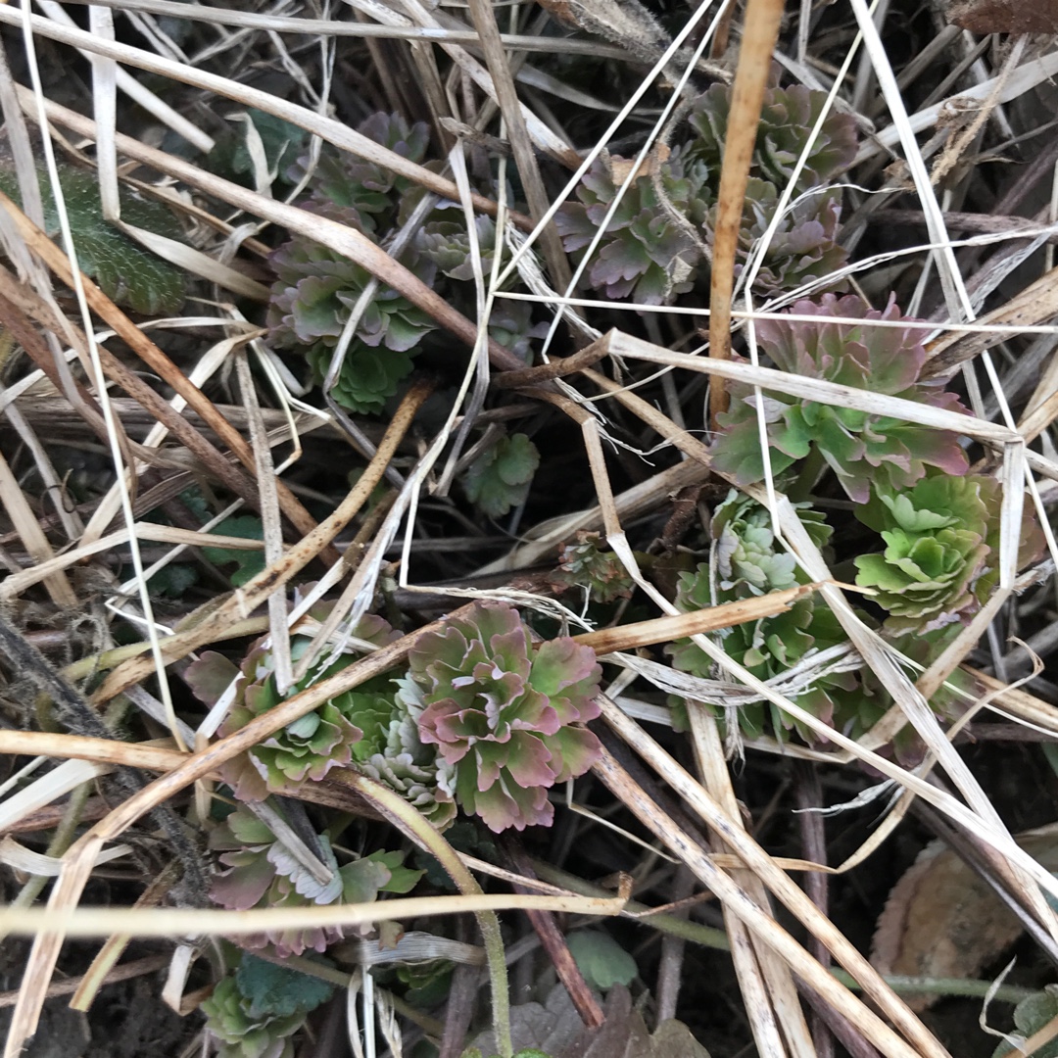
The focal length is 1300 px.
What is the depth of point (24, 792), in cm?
23.9
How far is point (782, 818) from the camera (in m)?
0.287
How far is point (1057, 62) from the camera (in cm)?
25.4
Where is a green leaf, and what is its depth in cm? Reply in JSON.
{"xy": [278, 988], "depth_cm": 25.1}
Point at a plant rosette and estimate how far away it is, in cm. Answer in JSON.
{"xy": [835, 423], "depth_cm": 23.4}
